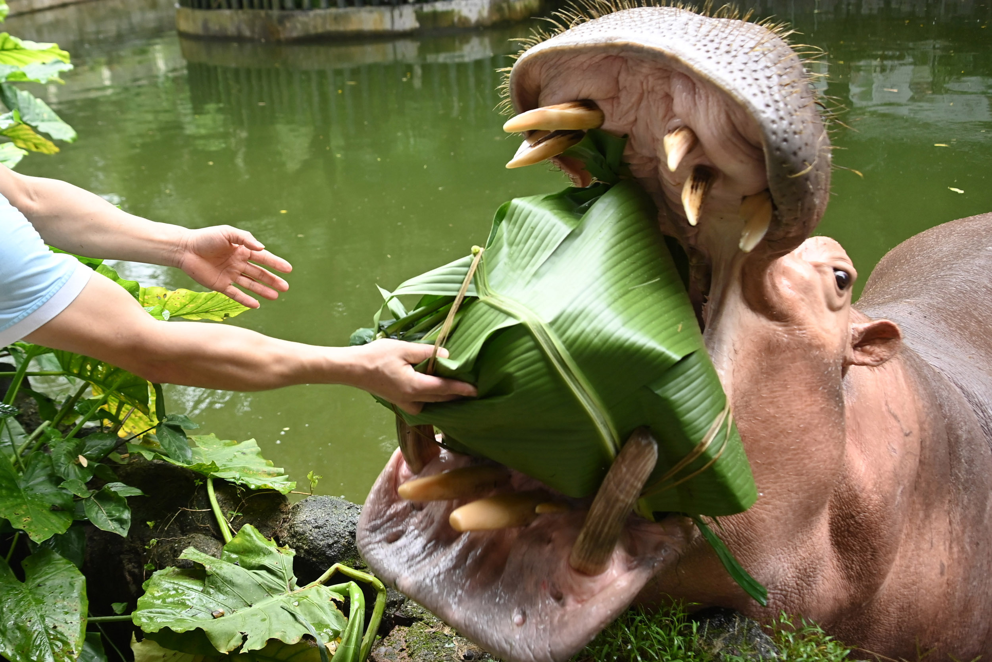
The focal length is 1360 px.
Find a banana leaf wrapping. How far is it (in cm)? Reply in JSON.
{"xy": [578, 353], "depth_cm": 142.8}
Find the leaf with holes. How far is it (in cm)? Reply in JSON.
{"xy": [236, 599], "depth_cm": 193.6}
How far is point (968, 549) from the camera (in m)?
1.83
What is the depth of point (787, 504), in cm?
157.4
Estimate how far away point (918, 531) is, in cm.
176.7
